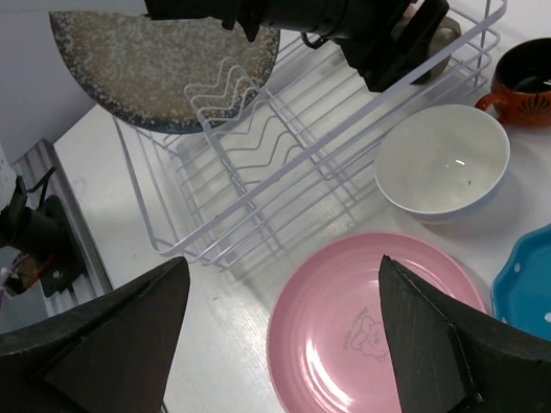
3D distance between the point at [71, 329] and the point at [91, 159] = 28.8 inches
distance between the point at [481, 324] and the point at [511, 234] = 13.0 inches
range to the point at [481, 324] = 3.3 inches
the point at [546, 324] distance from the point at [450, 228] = 4.7 inches
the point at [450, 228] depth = 15.5 inches
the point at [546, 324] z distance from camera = 12.2 inches
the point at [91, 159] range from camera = 29.4 inches
